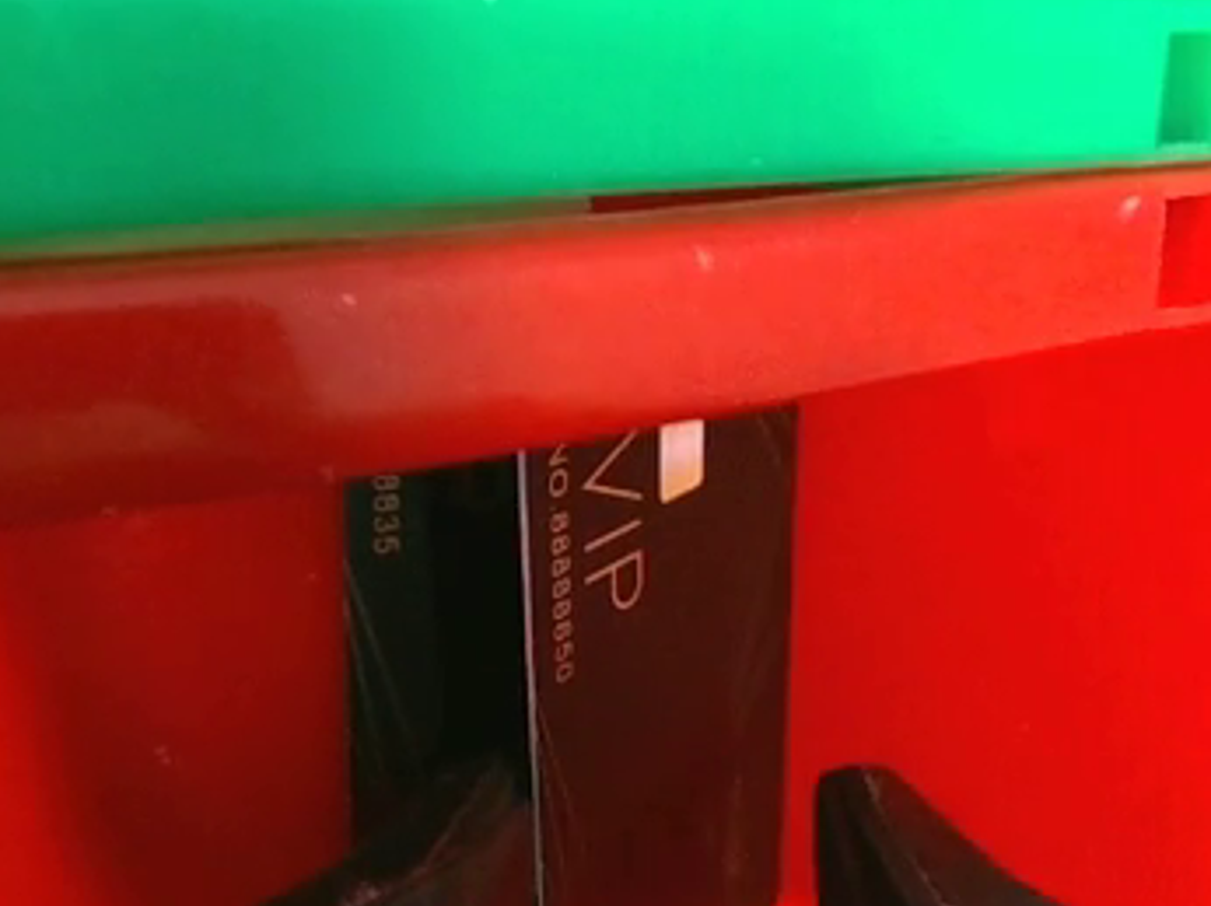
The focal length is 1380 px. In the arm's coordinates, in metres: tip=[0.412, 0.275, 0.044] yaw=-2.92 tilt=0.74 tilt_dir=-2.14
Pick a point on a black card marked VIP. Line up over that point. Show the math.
Black card marked VIP: at (656, 529)
Spot straight below the gripper: (660, 766)
Offset right in the image ≈ 0.000 m
Offset up in the image ≈ 0.027 m
Image right, in the arm's axes = (cos(yaw), sin(yaw)) = (cos(-2.92), sin(-2.92)) = (-0.976, -0.220)
Image up, in the arm's axes = (-sin(yaw), cos(yaw)) = (0.220, -0.976)
Move = offset right * image right + offset up * image up = 0.000 * (-0.976, -0.220) + 0.027 * (0.220, -0.976) = (0.006, -0.026) m
Goal = tip + move = (0.412, 0.275) + (0.006, -0.026) = (0.418, 0.249) m
Length of the move = sqrt(0.006^2 + (-0.026)^2) = 0.027 m
Lined up already (within 0.02 m)? 0.027 >= 0.02, so no
